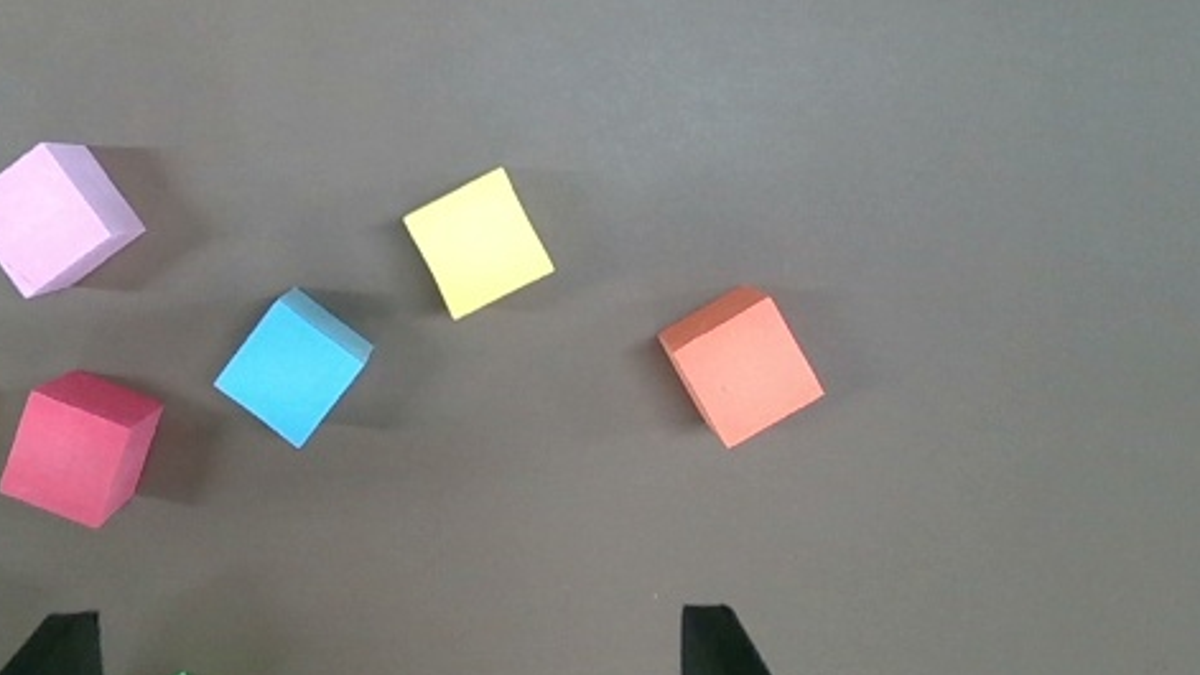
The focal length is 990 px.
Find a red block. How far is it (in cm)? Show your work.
Position in the image: (85, 429)
Edge pixels: (58, 513), (104, 378)
Size in the image = √((104 - 58)² + (513 - 378)²) = 143 px
True size ≈ 8.0 cm
Depth = focal length · true size / size in the image = 990 · 8.0 / 143 = 55.4 cm
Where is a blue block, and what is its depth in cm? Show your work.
Position in the image: (301, 357)
Edge pixels: (252, 335), (338, 399)
Size in the image = √((338 - 252)² + (399 - 335)²) = 107 px
True size ≈ 5.8 cm
Depth = focal length · true size / size in the image = 990 · 5.8 / 107 = 53.7 cm
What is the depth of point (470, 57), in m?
0.576
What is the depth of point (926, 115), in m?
0.573
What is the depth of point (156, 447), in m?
0.602
